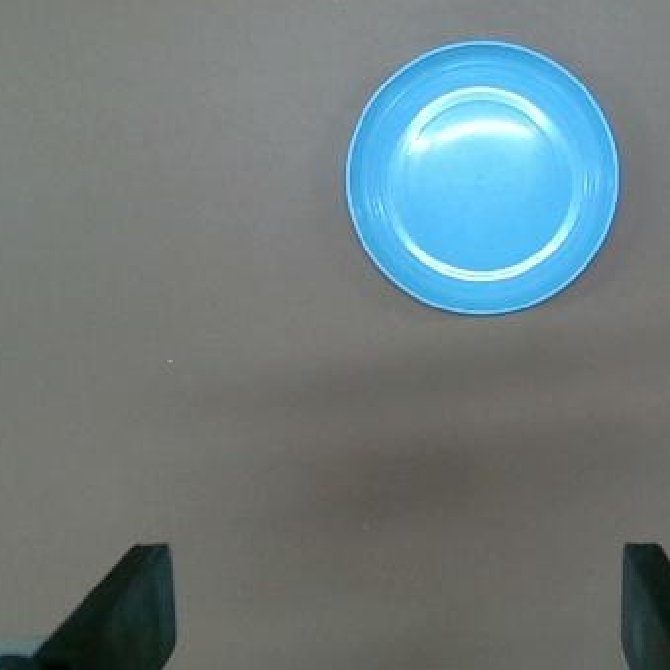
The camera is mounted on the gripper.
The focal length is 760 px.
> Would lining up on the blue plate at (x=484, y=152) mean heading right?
yes
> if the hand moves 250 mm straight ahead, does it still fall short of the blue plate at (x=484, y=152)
yes
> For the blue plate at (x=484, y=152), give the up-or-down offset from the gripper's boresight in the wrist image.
117 mm up
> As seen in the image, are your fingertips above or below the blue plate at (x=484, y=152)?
below
